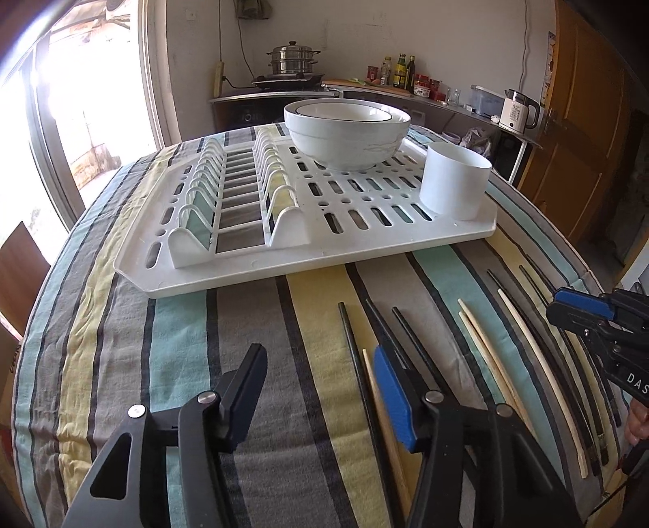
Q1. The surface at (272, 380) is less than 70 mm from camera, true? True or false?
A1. False.

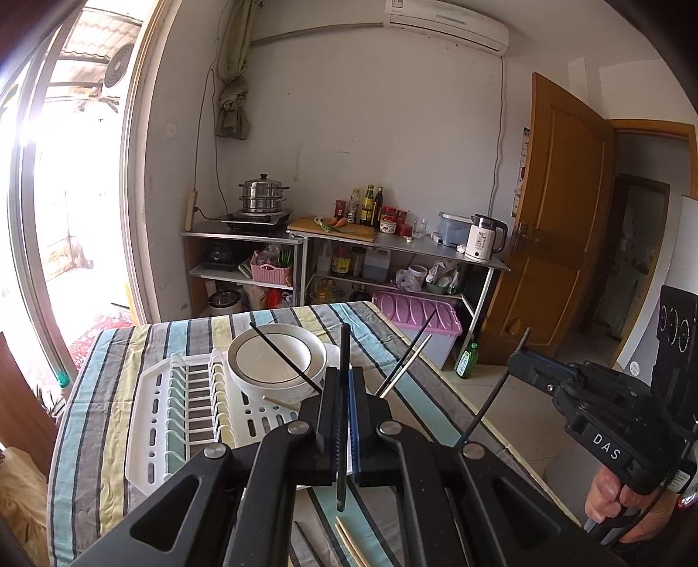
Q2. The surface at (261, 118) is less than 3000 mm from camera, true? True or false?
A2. True.

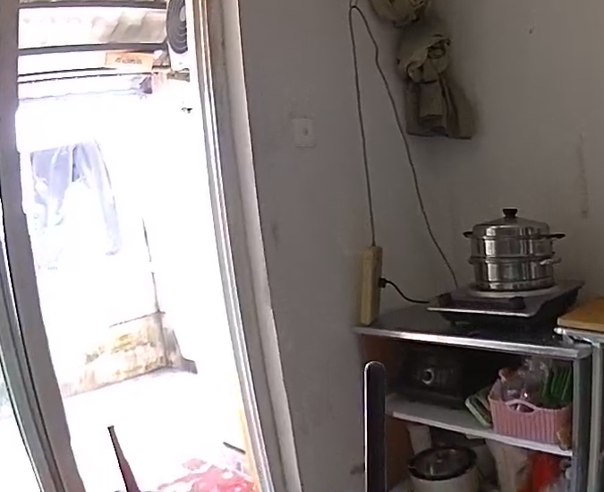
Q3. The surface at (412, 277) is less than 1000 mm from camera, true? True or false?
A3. False.

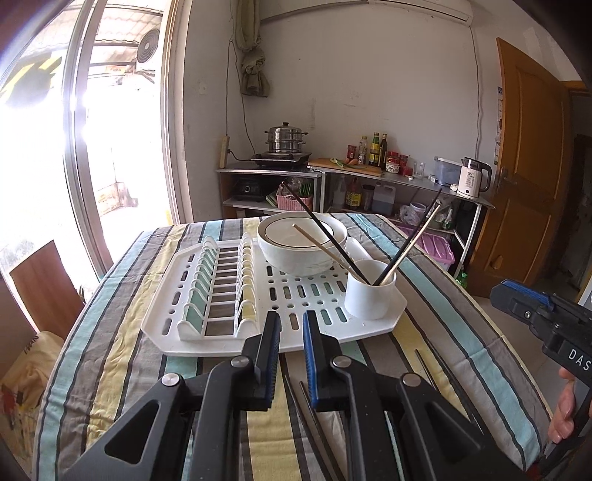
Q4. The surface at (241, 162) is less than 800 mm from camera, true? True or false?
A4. False.

